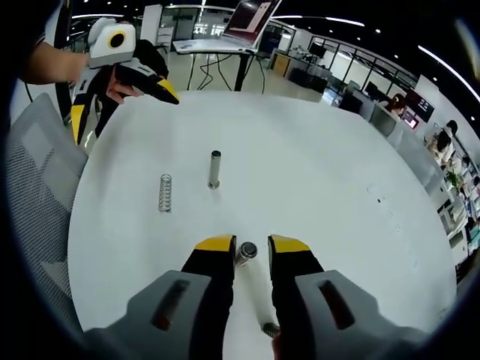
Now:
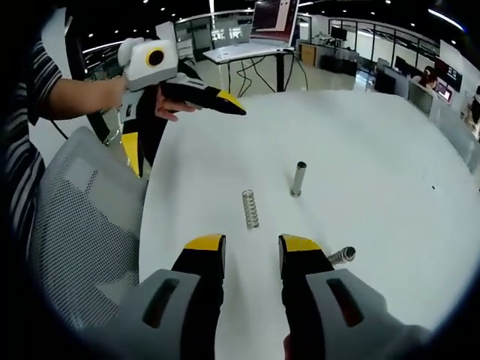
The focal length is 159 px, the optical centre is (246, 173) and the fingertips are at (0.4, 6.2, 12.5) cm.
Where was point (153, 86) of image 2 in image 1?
[108, 67]
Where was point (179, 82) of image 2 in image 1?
[131, 66]
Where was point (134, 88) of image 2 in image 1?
[93, 65]
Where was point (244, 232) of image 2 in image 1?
[157, 215]
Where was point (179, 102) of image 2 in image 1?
[127, 85]
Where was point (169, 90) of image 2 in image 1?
[121, 72]
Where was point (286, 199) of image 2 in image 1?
[204, 189]
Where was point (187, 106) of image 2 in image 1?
[133, 91]
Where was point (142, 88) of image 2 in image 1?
[99, 67]
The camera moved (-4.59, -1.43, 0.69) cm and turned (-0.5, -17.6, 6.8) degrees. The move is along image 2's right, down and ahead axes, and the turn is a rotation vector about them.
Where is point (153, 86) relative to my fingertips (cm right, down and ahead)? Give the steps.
Match in image 1: (108, 67)
Lens distortion: too large to triangulate
Estimated depth: about 17.0 cm
Right of the camera: about -13.0 cm
Down from the camera: about -12.1 cm
Offset = (right, down, depth) - fingertips = (-13.0, -12.1, 17.0) - (0.4, 6.2, 12.5) = (-13.4, -18.3, 4.5) cm
Between the fingers? no
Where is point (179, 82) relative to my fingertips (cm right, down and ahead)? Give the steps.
Match in image 1: (131, 66)
Lens distortion: too large to triangulate
Estimated depth: about 17.7 cm
Right of the camera: about -9.1 cm
Down from the camera: about -12.4 cm
Offset = (right, down, depth) - fingertips = (-9.1, -12.4, 17.7) - (0.4, 6.2, 12.5) = (-9.5, -18.6, 5.2) cm
Between the fingers? no
